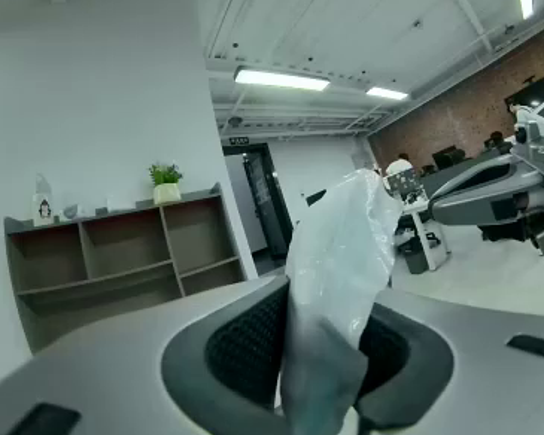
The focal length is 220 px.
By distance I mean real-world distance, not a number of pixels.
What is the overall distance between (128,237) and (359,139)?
18.055 feet

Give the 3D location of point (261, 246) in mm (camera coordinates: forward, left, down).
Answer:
(5190, 237, 655)

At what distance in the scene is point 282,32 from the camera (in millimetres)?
1862

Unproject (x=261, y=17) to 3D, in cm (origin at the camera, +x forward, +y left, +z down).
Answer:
(162.1, 17.1, -187.2)

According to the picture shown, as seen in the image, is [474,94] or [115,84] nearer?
[115,84]

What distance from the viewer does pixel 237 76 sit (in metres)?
1.82

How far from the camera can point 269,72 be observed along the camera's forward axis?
1877 millimetres

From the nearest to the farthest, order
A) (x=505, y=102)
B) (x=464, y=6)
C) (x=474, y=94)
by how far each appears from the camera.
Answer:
(x=464, y=6) → (x=505, y=102) → (x=474, y=94)

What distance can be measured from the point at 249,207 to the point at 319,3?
4134 millimetres

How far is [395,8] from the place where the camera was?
63.49 inches

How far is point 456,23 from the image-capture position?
5.922ft

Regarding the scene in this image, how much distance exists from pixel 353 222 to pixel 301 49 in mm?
2918

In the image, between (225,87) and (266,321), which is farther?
(225,87)

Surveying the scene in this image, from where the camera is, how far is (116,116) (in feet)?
3.06

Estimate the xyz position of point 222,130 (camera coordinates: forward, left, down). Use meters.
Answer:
(3.433, 0.821, -1.367)

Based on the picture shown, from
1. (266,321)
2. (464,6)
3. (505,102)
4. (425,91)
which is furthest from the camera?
(425,91)

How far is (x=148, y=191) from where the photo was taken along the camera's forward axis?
3.201 ft

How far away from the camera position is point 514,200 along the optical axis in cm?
12.3

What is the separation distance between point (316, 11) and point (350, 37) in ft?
2.43

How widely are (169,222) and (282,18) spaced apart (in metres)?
2.15

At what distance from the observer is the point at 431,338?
0.06 m

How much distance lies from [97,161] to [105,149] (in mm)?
64

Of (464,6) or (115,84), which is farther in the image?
(464,6)
